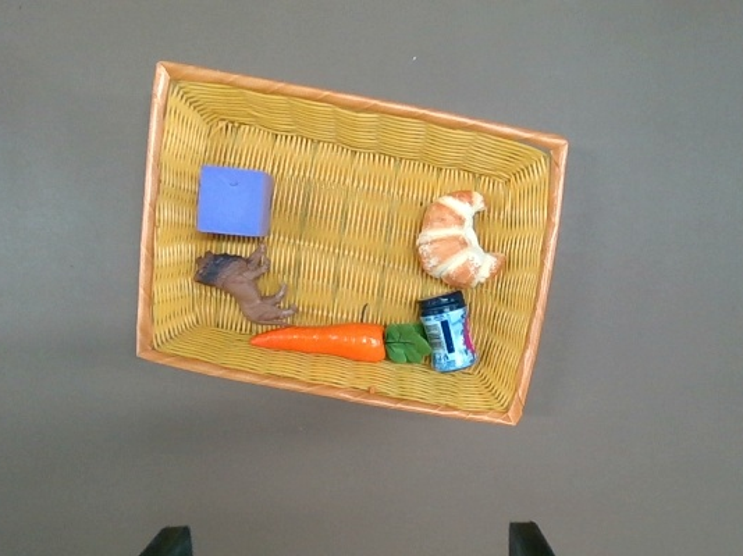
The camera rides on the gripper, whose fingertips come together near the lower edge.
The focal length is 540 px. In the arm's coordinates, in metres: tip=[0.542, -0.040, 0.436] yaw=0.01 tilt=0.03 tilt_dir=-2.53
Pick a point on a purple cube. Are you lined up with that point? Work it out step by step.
Purple cube: at (235, 195)
Going straight down, the gripper lands at: (383, 343)
Offset right in the picture: about -0.137 m
Offset up in the picture: about 0.146 m
Picture right, in the arm's axes = (cos(yaw), sin(yaw)) = (cos(0.01), sin(0.01)) = (1.000, 0.010)
Picture up, in the arm's axes = (-sin(yaw), cos(yaw)) = (-0.010, 1.000)
Move = offset right * picture right + offset up * picture up = -0.137 * (1.000, 0.010) + 0.146 * (-0.010, 1.000) = (-0.138, 0.145) m
Target = tip + move = (0.542, -0.040) + (-0.138, 0.145) = (0.404, 0.105) m
Distance to move = sqrt((-0.138)^2 + 0.145^2) = 0.200 m
Lined up (within 0.02 m)? 0.200 >= 0.02, so no
